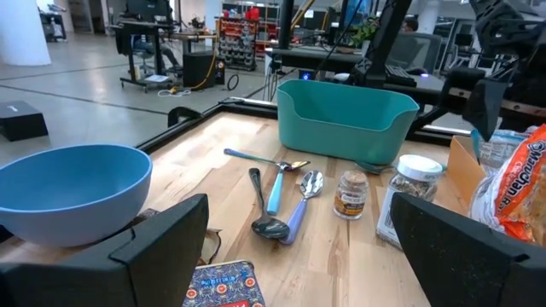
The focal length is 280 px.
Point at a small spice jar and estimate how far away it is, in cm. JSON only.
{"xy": [351, 193], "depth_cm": 35.7}
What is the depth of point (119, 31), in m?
3.740
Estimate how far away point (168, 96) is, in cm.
418.2
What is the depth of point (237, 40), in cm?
453.7
